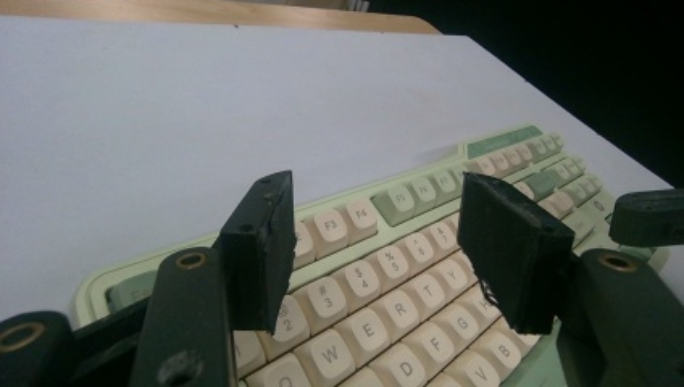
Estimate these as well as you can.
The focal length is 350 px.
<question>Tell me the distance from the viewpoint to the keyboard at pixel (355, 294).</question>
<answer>14.1 centimetres</answer>
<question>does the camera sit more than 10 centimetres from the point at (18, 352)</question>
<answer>No</answer>
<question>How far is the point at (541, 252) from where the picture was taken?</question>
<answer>7.1 centimetres</answer>
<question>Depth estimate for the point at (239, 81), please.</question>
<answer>27.4 centimetres</answer>
